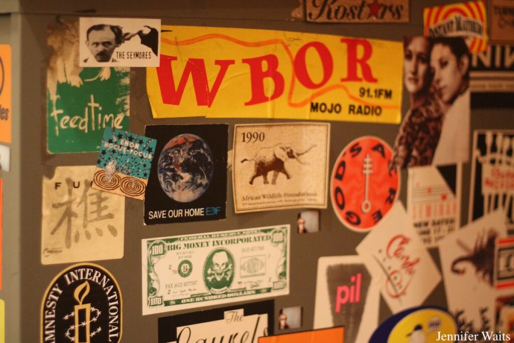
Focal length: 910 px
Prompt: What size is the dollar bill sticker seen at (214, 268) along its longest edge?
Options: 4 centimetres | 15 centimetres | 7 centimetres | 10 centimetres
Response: 15 centimetres

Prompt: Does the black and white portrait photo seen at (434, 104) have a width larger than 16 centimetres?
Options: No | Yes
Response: No

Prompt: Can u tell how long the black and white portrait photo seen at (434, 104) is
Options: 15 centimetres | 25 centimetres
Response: 15 centimetres

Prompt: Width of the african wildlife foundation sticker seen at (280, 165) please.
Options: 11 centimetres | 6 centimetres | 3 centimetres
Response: 11 centimetres

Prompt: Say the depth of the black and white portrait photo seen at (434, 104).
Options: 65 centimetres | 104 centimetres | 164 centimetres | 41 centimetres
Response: 104 centimetres

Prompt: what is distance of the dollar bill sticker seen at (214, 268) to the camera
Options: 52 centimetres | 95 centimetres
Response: 95 centimetres

